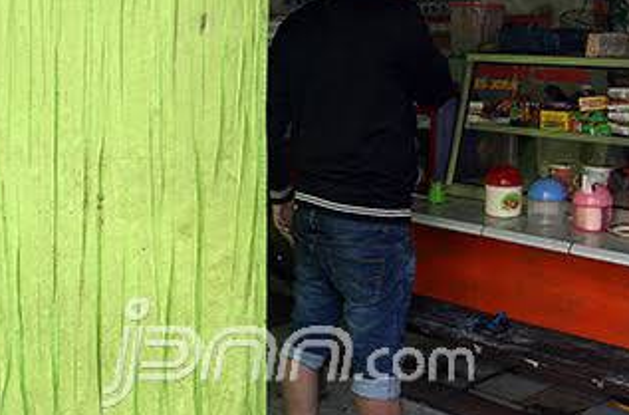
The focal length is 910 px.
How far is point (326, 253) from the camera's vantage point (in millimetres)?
3505

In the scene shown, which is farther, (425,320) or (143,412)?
(425,320)

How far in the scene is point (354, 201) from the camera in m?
3.40

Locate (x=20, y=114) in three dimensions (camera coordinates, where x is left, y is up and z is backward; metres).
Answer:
(1.12, 0.36, -3.46)

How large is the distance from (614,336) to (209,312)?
1.92 m

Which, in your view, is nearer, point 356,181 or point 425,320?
point 356,181

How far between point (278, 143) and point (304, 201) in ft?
1.12

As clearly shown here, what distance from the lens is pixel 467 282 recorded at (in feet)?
14.3

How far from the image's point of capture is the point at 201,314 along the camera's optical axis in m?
2.79

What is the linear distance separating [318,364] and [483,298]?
99cm

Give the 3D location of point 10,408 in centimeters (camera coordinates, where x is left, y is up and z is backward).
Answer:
(126, -83, -376)

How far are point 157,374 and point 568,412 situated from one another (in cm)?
249

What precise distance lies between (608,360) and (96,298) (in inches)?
79.0

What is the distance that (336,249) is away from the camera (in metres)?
3.46

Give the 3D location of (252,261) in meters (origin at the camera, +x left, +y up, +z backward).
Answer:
(0.18, -0.16, -2.70)

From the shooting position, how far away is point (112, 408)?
3.20 metres

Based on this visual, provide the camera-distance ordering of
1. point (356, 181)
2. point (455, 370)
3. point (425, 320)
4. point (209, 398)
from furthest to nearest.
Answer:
point (455, 370)
point (425, 320)
point (356, 181)
point (209, 398)

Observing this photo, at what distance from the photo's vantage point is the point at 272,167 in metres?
3.77

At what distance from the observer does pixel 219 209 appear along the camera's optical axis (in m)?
2.71

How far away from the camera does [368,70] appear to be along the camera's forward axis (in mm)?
3339

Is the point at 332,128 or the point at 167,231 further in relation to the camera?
the point at 332,128

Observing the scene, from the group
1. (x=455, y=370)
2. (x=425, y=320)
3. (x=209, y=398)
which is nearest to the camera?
(x=209, y=398)

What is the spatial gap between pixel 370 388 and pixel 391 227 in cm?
63
